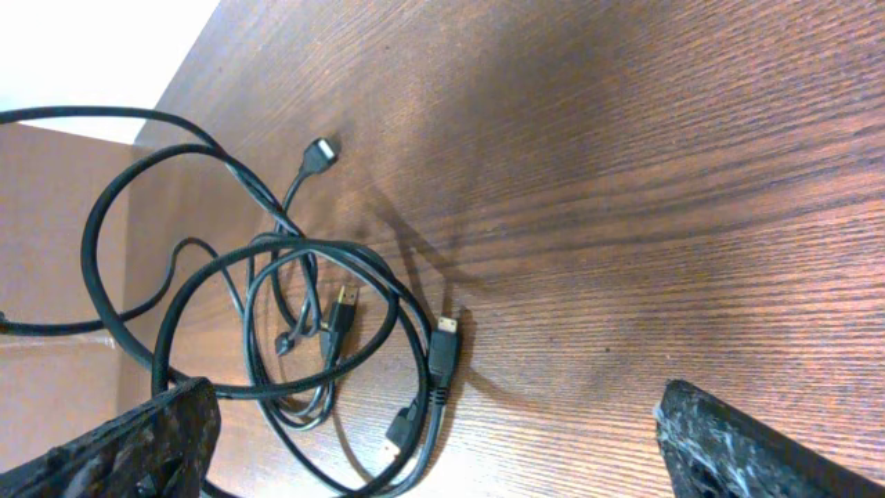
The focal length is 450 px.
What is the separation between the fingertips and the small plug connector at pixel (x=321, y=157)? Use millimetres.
approx. 275 mm
